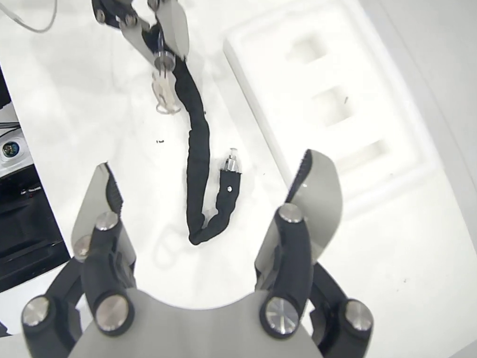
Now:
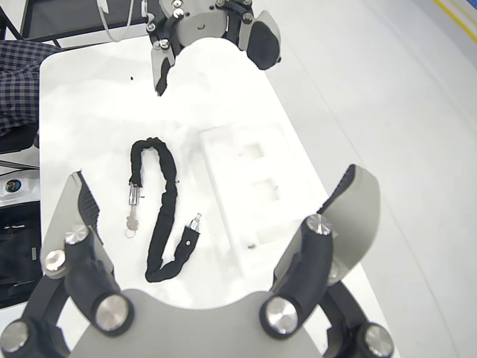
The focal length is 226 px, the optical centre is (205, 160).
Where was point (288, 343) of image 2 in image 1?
on the gripper
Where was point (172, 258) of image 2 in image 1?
[215, 212]
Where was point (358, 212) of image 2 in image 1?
moved
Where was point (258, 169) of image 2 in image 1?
[318, 76]
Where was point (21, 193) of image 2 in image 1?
[22, 156]
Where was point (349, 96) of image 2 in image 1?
out of view
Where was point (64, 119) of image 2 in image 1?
[29, 52]
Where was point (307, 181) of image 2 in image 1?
[390, 84]
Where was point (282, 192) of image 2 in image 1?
[355, 105]
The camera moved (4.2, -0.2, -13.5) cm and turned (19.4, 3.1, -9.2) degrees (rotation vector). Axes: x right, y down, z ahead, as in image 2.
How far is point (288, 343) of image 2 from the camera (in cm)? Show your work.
Same point in image 1: it moves with the camera, so can't triangulate
Depth ≈ 5.2 cm
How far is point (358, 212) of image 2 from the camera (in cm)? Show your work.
Same point in image 1: it moved, so can't triangulate
Depth ≈ 8.2 cm
